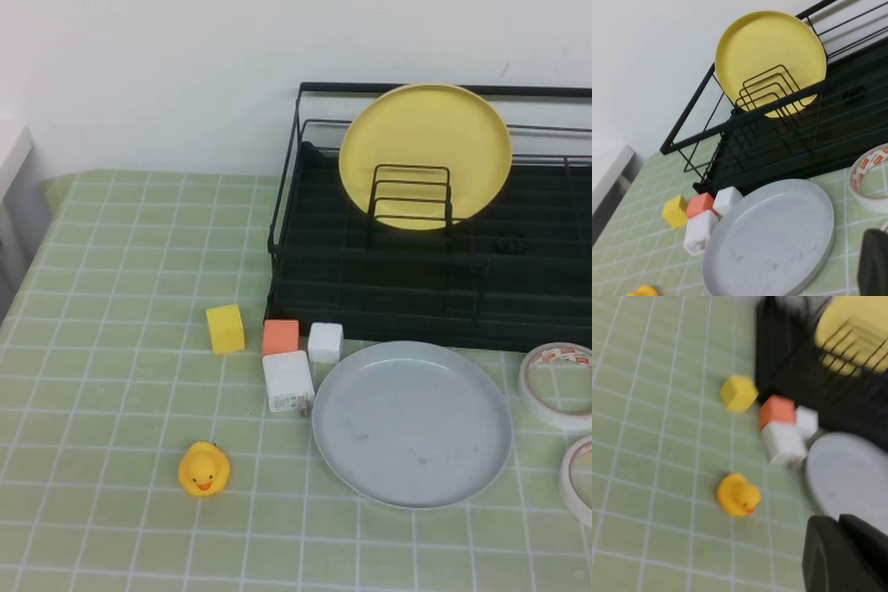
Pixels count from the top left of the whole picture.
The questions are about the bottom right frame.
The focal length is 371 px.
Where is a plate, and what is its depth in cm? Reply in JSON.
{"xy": [850, 475], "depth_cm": 54.8}
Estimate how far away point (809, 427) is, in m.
0.536
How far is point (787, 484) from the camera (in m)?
0.492
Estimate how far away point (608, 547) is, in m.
0.360
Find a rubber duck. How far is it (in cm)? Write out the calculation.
Pixel: (739, 493)
Edge pixels: (720, 482), (754, 509)
Apparent size = sqrt((754 - 720)^2 + (509 - 482)^2) = 43 px
Real size: about 5.2 cm
Distance from the camera = focal length * real size / apparent size = 371 * 5.2 / 43 = 44.9 cm
